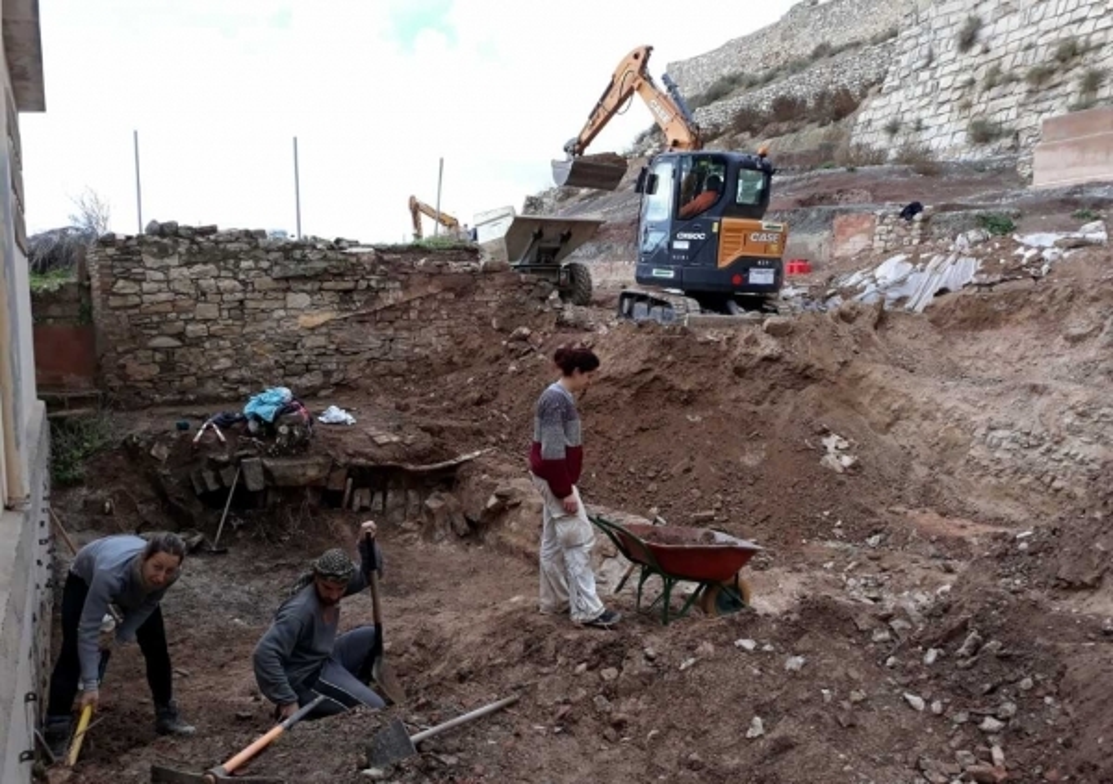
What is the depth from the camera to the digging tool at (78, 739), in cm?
411.3
